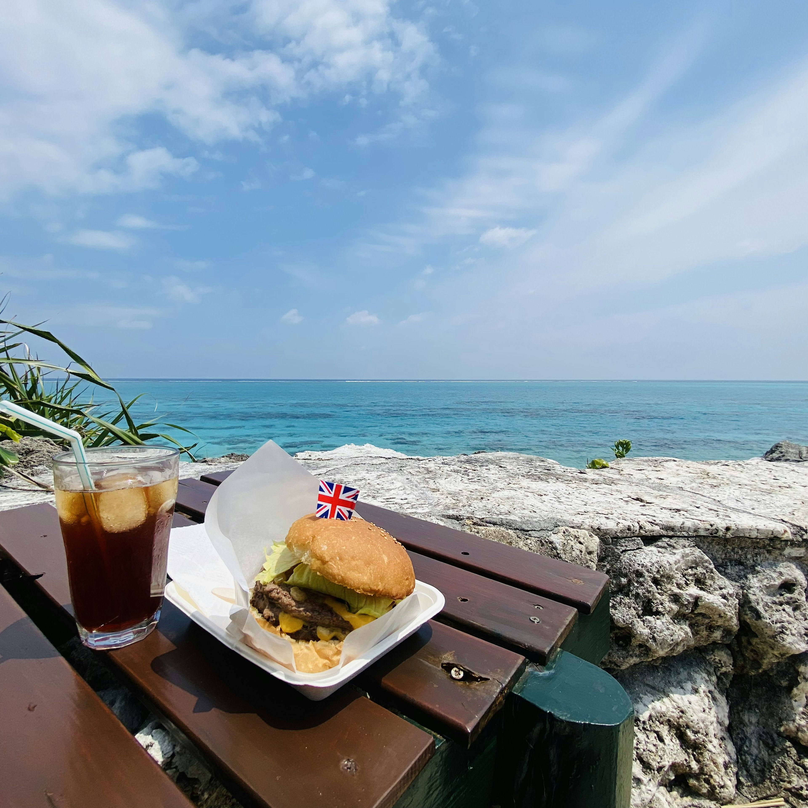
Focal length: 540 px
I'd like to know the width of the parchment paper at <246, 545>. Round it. 18 cm
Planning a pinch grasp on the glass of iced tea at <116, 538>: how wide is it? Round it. 7 cm
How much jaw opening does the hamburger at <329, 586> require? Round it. 11 cm
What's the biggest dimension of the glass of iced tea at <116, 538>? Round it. 14 cm
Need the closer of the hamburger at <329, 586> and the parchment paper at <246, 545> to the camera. the hamburger
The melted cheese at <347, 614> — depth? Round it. 37 cm
